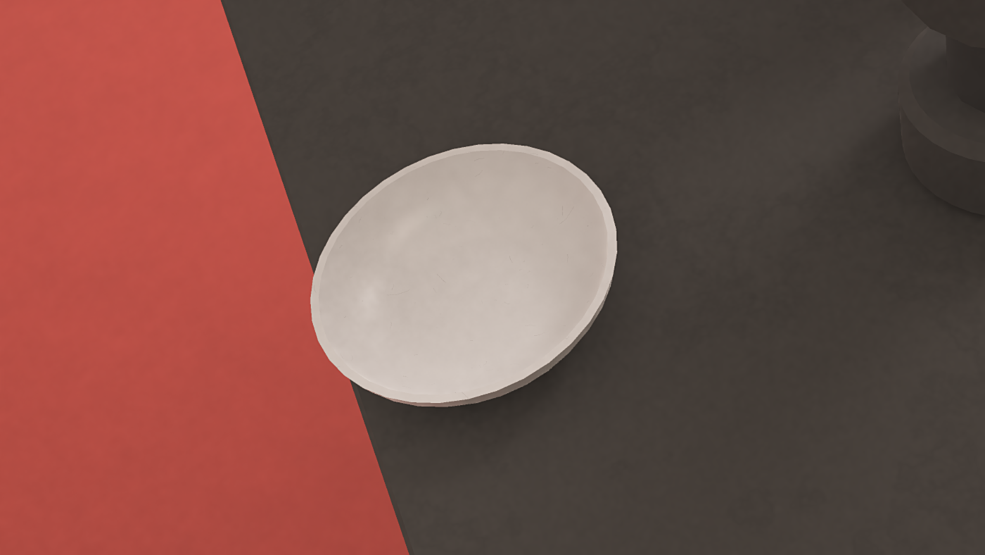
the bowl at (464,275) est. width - 0.108 m.
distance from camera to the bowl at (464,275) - 0.512 m.
